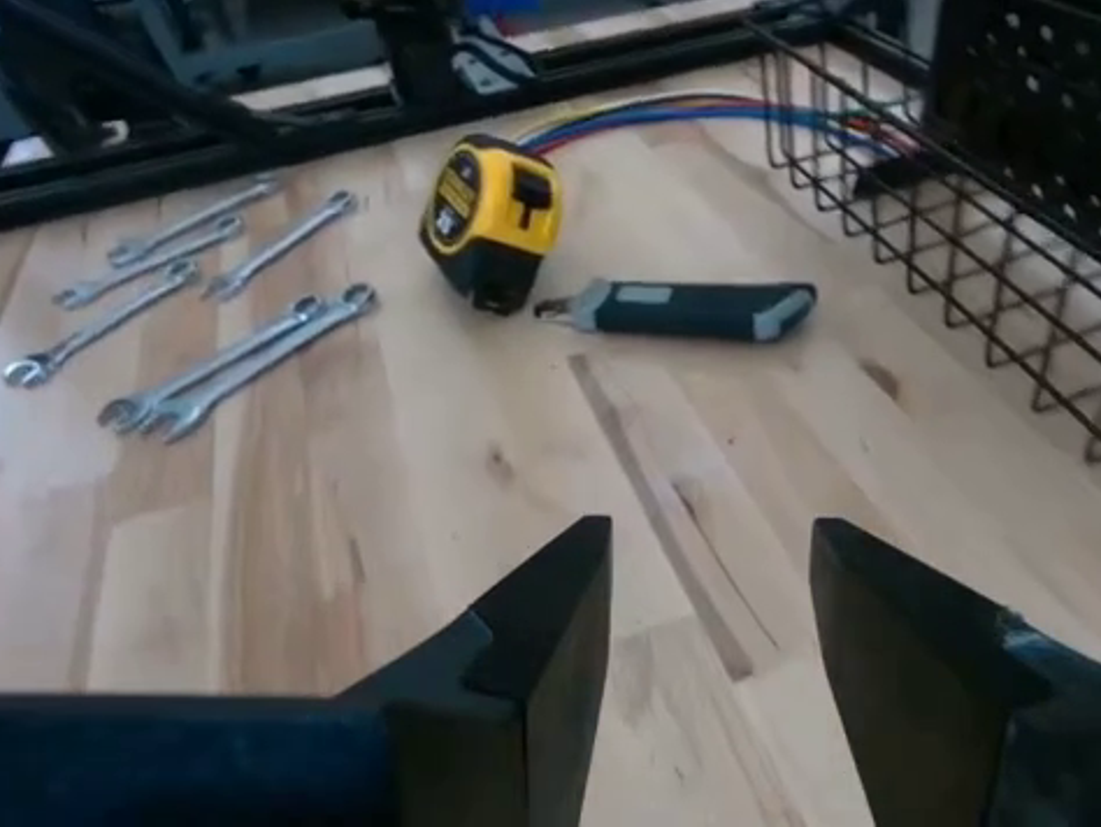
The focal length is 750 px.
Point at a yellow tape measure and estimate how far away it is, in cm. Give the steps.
Location: (488, 226)
Endpoints: (459, 289), (523, 150)
Size in the image = √((523 − 459)² + (289 − 150)²) = 153 px
Physical size ≈ 8.1 cm
Depth = focal length × physical size / size in the image = 750 × 8.1 / 153 = 39.7 cm
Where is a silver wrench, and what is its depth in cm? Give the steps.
Location: (184, 412)
Endpoints: (147, 435), (375, 296)
Size in the image = √((375 − 147)² + (435 − 296)²) = 267 px
Physical size ≈ 13.8 cm
Depth = focal length × physical size / size in the image = 750 × 13.8 / 267 = 38.8 cm
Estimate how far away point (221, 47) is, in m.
2.22
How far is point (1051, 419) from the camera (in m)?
0.34
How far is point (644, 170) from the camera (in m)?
0.54
